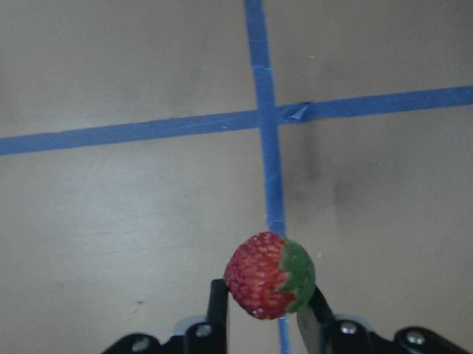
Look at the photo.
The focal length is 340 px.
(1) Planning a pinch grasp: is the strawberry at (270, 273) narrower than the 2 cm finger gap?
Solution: nope
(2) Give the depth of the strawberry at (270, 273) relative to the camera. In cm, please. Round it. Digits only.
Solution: 12
